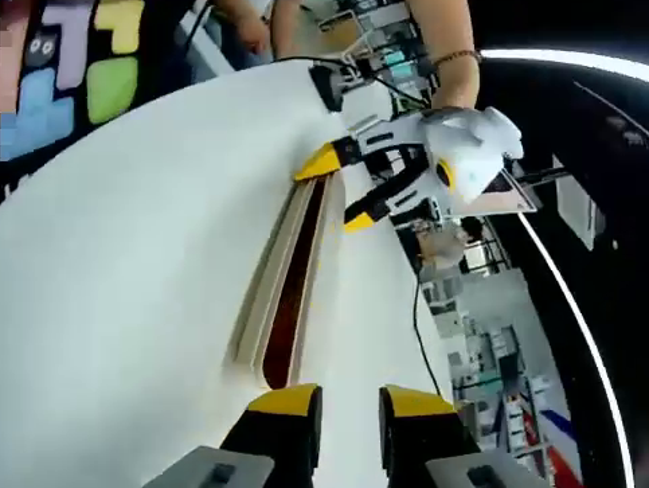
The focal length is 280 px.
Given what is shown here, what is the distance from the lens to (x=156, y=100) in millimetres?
139

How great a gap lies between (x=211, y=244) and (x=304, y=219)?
0.087 meters

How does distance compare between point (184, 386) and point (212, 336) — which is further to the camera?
point (212, 336)

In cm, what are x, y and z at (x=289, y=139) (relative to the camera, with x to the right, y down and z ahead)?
(-4.0, -11.7, 30.0)

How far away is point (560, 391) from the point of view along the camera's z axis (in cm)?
314.3

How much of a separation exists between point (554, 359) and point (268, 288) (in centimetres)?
585.6

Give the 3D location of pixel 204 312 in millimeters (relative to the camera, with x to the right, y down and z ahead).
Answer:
(-66, 37, 143)

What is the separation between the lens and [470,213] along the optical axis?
59.9 centimetres

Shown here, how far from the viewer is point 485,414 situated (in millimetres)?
3590

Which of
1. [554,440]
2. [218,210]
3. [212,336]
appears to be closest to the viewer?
[212,336]

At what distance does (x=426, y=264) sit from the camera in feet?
8.348

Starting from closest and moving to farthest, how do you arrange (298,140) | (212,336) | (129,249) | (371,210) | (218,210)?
(129,249) < (212,336) < (218,210) < (371,210) < (298,140)

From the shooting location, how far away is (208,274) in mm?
154

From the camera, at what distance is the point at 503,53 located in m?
2.786

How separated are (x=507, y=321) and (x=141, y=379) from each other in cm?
586.4

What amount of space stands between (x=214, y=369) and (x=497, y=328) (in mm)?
5748

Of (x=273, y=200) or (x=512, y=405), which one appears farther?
(x=512, y=405)

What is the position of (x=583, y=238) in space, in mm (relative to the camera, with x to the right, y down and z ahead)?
(2948, -115, 2239)

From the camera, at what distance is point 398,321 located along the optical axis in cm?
48.8

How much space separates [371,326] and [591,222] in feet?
10.524

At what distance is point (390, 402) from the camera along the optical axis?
89 mm

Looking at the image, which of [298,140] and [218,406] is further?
[298,140]

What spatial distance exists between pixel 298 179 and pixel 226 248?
0.427ft
